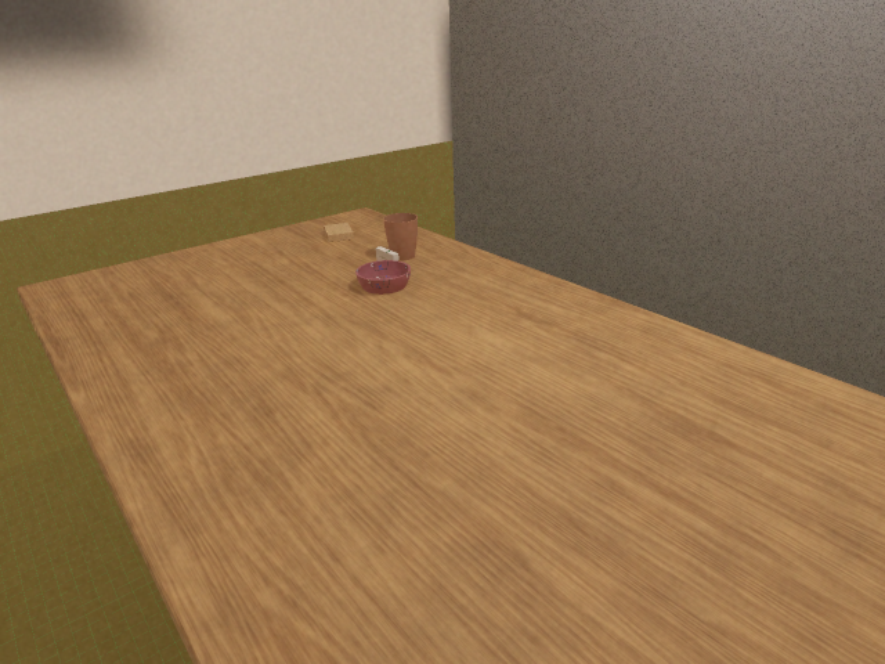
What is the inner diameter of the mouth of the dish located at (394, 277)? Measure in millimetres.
84
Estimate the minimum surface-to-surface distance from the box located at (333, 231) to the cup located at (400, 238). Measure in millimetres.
128
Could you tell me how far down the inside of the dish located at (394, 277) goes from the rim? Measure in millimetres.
24
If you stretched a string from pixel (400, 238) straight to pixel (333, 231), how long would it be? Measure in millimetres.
207
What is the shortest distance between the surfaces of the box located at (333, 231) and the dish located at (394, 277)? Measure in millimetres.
218
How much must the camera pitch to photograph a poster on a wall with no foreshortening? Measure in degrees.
27
